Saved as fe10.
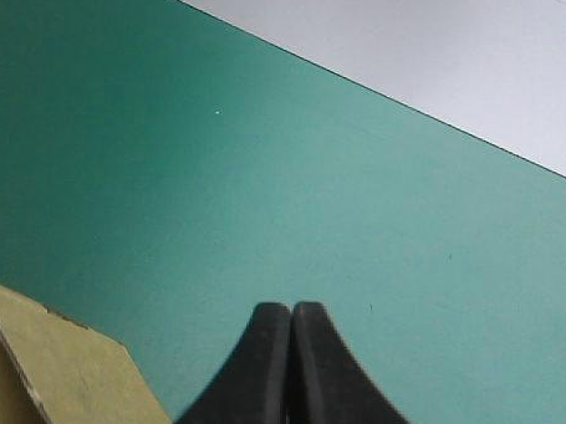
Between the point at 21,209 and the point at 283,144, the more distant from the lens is the point at 283,144.
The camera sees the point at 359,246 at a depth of nineteen inches.
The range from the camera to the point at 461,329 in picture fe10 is eighteen inches.
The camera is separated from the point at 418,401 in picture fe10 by seventeen inches.
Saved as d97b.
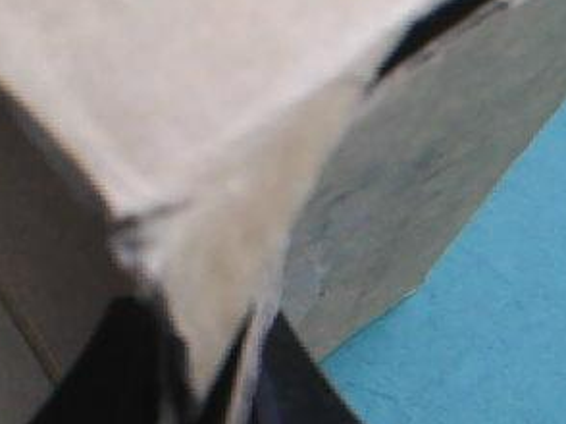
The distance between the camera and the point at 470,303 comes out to eleven inches.
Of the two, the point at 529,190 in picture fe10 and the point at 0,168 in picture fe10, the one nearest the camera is the point at 0,168 in picture fe10.
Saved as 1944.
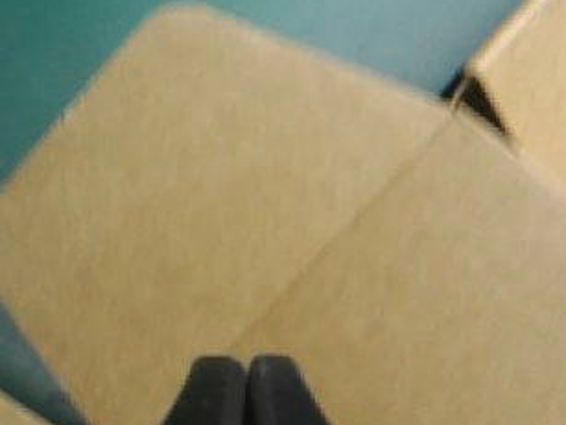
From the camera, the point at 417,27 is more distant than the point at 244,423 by twelve inches.
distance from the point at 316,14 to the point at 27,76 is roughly five inches
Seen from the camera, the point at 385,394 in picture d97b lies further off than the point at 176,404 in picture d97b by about six inches.
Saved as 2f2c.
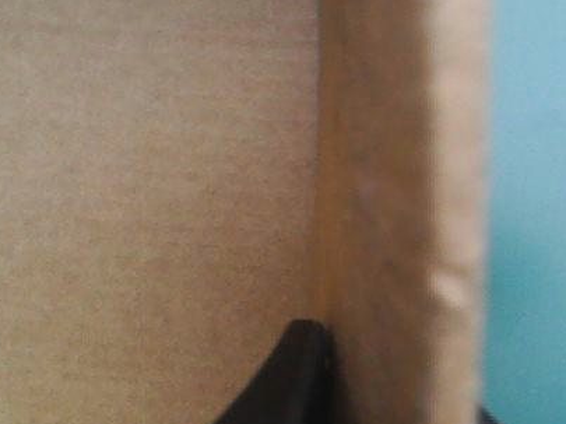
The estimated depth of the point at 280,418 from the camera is three inches.
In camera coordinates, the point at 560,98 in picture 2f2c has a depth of six inches.
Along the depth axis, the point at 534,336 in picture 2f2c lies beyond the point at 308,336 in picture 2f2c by two inches.
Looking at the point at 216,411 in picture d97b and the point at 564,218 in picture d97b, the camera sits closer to the point at 216,411 in picture d97b.
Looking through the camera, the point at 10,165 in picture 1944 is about fifteen inches away.
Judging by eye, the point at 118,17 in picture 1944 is sixteen inches from the camera.
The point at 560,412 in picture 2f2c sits six inches from the camera.
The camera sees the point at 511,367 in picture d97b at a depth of eleven inches.
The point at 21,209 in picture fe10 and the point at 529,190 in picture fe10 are seventeen inches apart.
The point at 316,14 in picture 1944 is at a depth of sixteen inches.
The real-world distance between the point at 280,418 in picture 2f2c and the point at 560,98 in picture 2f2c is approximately four inches.
